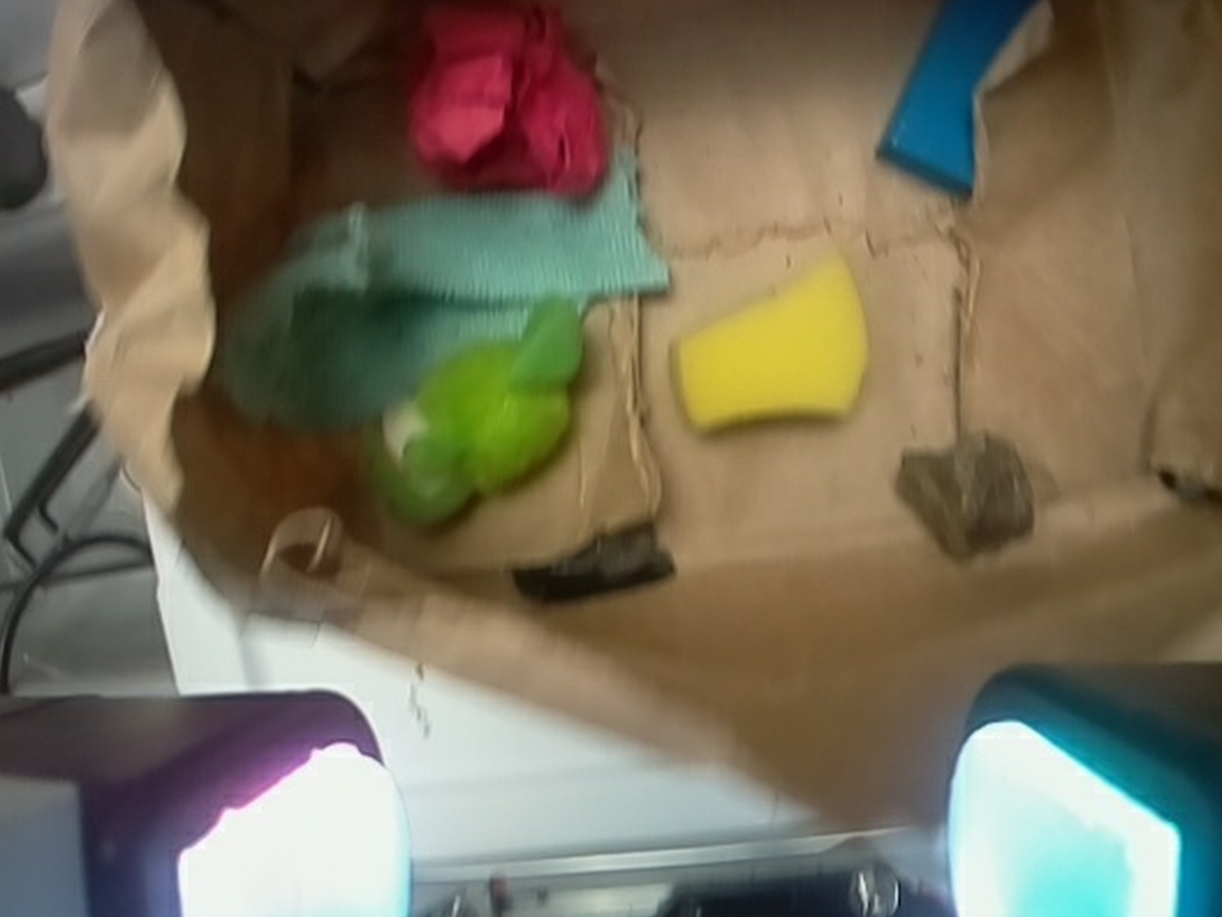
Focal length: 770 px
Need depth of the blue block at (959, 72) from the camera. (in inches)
8.4 in
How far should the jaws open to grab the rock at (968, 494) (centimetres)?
3.5 cm
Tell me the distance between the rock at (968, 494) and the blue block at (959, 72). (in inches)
4.8 in
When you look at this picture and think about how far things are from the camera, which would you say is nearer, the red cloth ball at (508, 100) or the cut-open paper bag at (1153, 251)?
the red cloth ball
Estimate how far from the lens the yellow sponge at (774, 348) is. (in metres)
0.215 m
